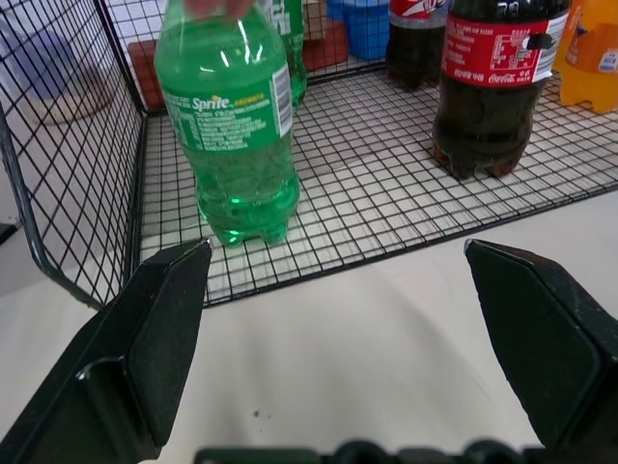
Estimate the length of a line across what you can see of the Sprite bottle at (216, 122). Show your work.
True size ≈ 5.8 cm
Edge pixels: (173, 127), (292, 114)
Size in pixels = √((292 - 173)² + (127 - 114)²) = 120 px
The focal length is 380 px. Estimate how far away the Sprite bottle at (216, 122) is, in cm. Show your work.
Distance = focal length × true size / size in pixels = 380 × 5.8 / 120 = 18.4 cm
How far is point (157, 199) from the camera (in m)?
0.286
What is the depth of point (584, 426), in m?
0.063
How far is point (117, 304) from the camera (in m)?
0.067
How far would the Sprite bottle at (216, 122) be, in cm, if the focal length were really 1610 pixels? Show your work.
Distance = focal length × true size / size in pixels = 1610 × 5.8 / 120 = 77.8 cm
